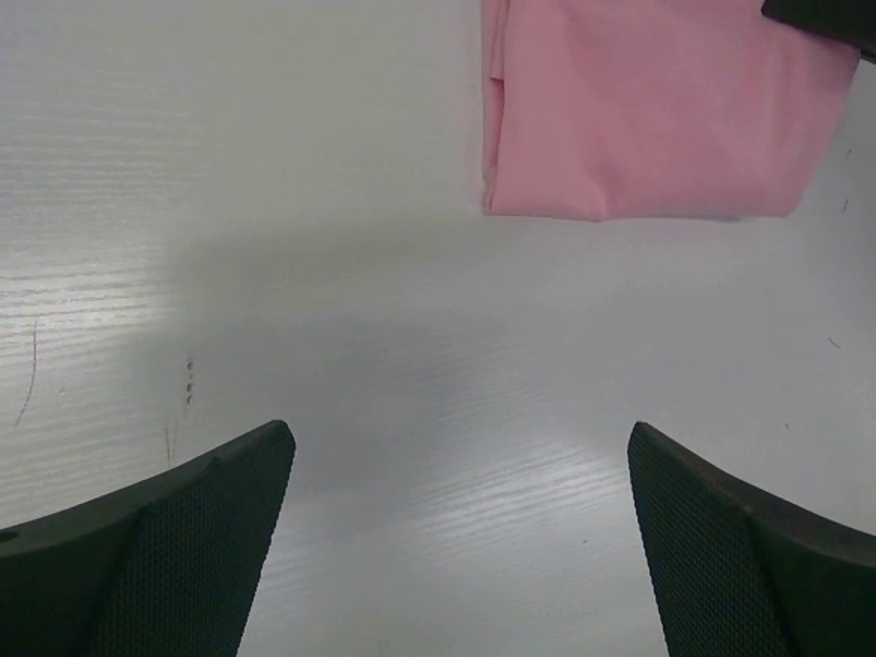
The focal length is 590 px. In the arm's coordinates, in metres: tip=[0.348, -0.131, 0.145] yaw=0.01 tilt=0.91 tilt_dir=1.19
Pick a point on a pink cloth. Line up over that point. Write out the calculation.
Pink cloth: pixel (632, 108)
Where the gripper would land: (338, 384)
Offset right in the image ~ 0.137 m
Offset up in the image ~ 0.135 m
Image right, in the arm's axes = (cos(yaw), sin(yaw)) = (cos(0.01), sin(0.01)) = (1.000, 0.010)
Image up, in the arm's axes = (-sin(yaw), cos(yaw)) = (-0.010, 1.000)
Move = offset right * image right + offset up * image up = 0.137 * (1.000, 0.010) + 0.135 * (-0.010, 1.000) = (0.136, 0.136) m
Goal = tip + move = (0.348, -0.131) + (0.136, 0.136) = (0.484, 0.005) m
Distance to move = sqrt(0.136**2 + 0.136**2) = 0.192 m
Lined up before moving (within 0.02 m)? 0.192 >= 0.02, so no
